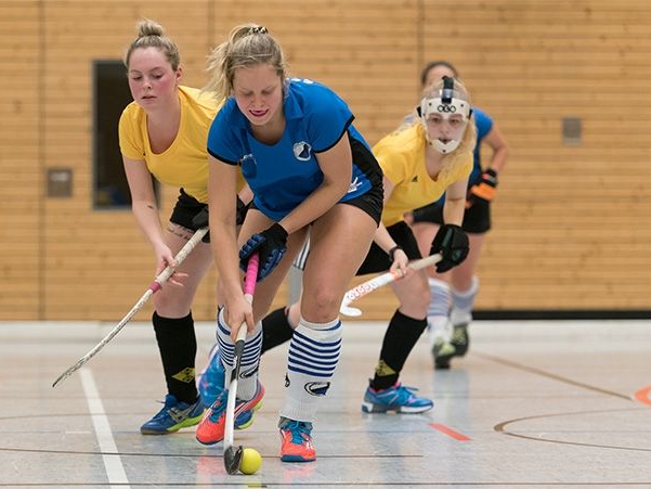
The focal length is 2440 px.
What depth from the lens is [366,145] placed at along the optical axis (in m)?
7.98

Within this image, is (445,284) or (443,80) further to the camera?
(445,284)

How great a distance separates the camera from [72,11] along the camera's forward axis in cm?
2036

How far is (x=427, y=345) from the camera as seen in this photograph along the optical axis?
18077 mm

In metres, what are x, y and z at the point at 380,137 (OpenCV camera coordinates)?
(0.47, -0.92, 20.92)

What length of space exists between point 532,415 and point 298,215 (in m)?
2.67

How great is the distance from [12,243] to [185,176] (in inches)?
474

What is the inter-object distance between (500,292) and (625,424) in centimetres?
1158

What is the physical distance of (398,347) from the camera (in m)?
10.1

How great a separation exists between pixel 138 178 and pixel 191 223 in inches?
13.2

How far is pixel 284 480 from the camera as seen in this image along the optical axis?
673 centimetres

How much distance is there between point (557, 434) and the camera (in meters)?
8.71

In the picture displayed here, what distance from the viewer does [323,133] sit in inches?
286

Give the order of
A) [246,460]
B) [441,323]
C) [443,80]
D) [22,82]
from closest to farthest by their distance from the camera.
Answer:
[246,460]
[443,80]
[441,323]
[22,82]

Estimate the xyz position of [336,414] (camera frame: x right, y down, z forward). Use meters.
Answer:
(0.04, 0.69, 9.93)

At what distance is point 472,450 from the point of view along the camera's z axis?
7933 millimetres

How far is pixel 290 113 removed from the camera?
284 inches

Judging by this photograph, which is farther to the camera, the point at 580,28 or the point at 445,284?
the point at 580,28

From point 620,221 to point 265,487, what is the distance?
14.9 meters

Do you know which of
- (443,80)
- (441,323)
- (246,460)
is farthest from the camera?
(441,323)

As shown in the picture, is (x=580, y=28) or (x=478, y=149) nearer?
(x=478, y=149)

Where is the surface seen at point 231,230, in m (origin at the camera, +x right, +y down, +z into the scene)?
(-0.29, -0.04, 7.41)

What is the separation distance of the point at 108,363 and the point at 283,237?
7.74 m
